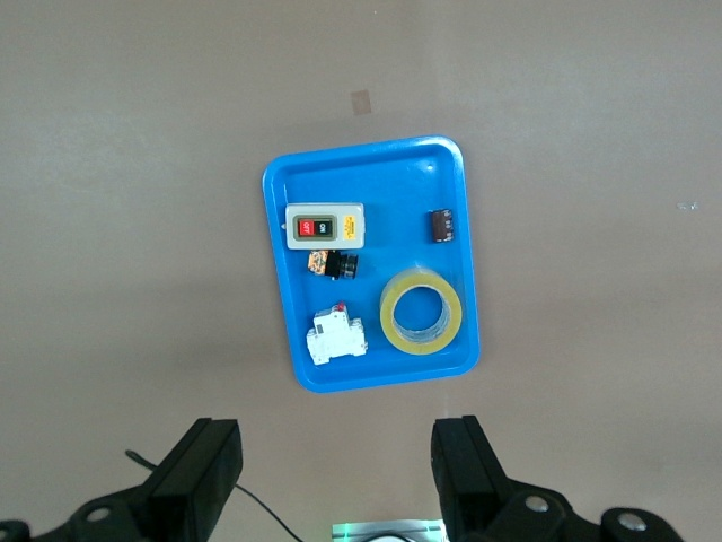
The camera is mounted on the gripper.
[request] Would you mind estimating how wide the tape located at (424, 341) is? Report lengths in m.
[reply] 0.109 m
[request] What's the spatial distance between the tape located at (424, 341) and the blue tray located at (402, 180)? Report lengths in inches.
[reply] 8.9 in
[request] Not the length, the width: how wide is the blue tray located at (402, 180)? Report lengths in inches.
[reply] 10.3 in
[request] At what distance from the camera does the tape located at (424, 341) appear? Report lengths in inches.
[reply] 24.0 in
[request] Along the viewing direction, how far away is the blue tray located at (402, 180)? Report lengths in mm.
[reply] 599 mm
